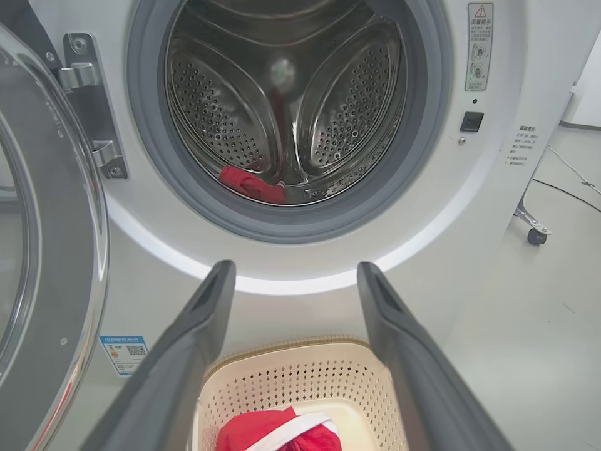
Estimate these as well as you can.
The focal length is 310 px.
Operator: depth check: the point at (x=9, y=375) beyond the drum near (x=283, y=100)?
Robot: No
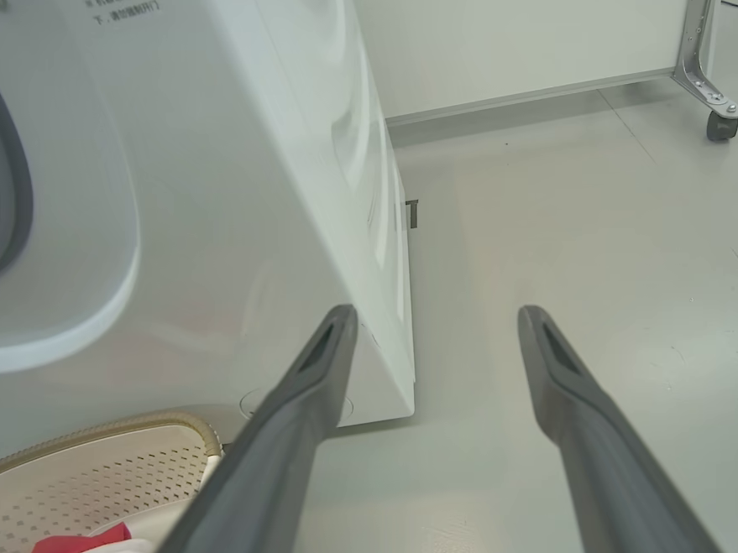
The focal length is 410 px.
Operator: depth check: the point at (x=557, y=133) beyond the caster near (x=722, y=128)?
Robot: Yes
